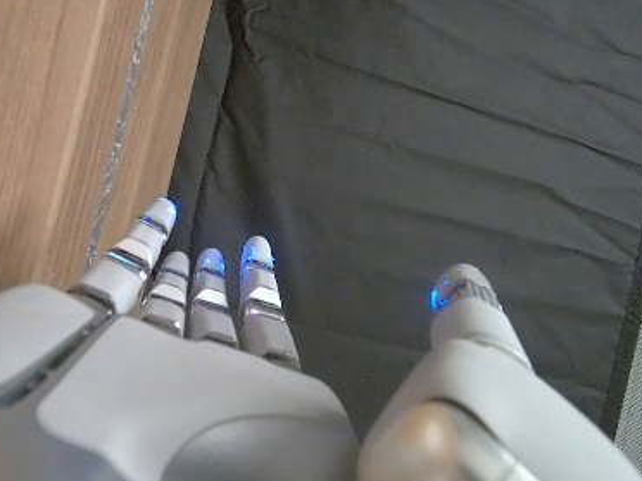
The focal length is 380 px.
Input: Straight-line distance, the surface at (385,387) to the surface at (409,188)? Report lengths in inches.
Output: 11.6
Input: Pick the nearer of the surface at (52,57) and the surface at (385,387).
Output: surface at (52,57)
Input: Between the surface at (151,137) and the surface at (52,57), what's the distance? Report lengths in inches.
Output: 8.4
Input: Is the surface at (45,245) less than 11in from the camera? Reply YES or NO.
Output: YES
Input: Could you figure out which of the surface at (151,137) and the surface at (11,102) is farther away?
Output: surface at (151,137)
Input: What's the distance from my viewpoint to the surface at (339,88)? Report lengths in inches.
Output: 24.3
